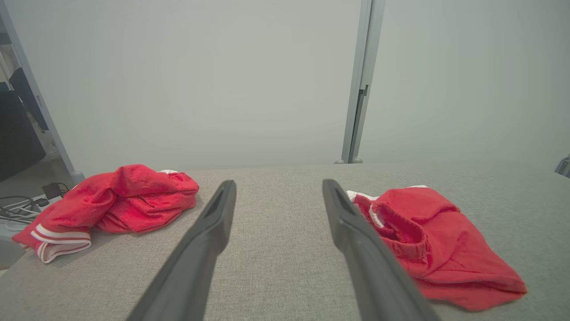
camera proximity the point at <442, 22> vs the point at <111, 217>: point at <111, 217>
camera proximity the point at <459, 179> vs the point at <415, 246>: point at <415, 246>
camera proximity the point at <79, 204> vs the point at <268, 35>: point at <79, 204>
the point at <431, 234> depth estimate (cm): 24.1
